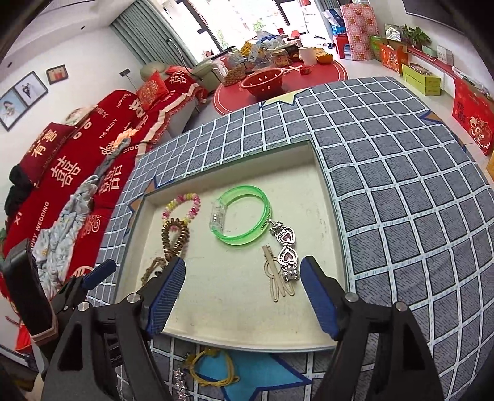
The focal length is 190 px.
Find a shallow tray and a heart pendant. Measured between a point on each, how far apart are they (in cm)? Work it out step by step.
Shallow tray: pixel (225, 307), depth ≈ 17.7 cm
Heart pendant: pixel (287, 256), depth ≈ 17.5 cm
Difference in the image plane ≈ 8.1 cm
Depth difference = 17.7 − 17.5 = 0.2 cm
Total distance = √(difference in the image plane² + depth difference²) = √(8.1² + 0.2²) = 8.1 cm
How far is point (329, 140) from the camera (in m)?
0.233
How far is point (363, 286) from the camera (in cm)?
13.1
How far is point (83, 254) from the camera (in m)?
0.685
